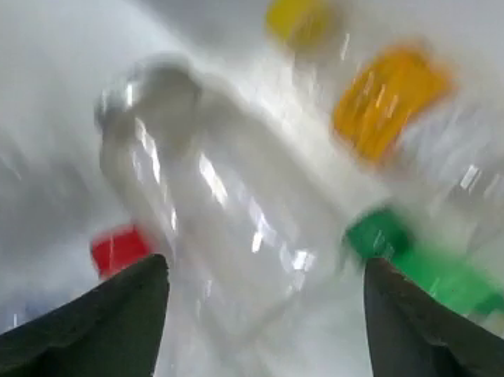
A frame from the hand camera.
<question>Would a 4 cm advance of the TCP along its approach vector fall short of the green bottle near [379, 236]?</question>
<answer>yes</answer>
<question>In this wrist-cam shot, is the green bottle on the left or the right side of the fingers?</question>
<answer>right</answer>
